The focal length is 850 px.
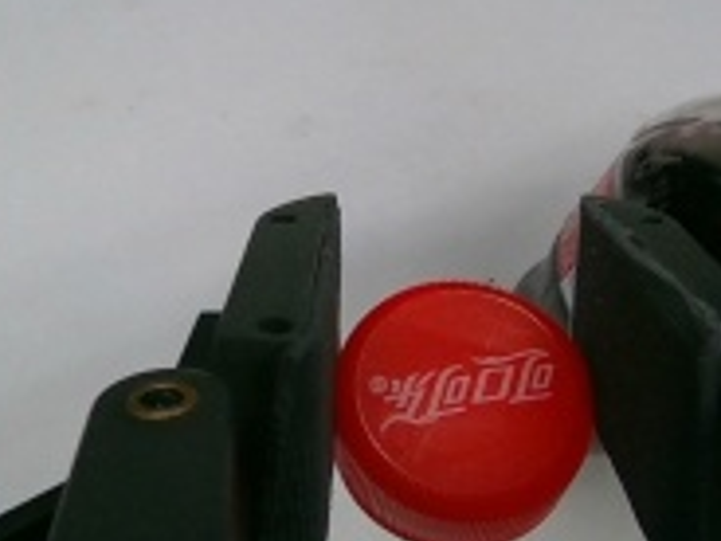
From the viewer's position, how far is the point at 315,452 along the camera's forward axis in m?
0.086

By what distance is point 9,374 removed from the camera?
25.5 centimetres

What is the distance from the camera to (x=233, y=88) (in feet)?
1.036

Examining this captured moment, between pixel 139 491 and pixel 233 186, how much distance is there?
0.239 metres

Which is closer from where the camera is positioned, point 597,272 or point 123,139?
point 597,272

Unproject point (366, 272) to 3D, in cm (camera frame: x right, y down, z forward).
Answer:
(0.3, 0.1, 29.7)

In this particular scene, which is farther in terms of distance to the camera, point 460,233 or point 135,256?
point 460,233

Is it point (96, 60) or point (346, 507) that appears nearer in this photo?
point (346, 507)

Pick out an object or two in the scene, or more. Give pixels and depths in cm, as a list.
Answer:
- red cap (460, 417): 9.6 cm

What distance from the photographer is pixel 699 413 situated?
3.12 inches

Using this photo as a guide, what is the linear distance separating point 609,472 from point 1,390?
7.68 inches

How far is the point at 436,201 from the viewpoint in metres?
0.316

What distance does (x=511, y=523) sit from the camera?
0.304 ft

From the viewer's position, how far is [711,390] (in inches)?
3.09

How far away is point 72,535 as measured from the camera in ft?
0.201

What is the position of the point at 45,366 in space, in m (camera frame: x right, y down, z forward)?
(-0.094, 0.029, 0.258)

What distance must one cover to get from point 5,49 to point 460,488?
10.53 inches

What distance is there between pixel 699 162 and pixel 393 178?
0.140 m
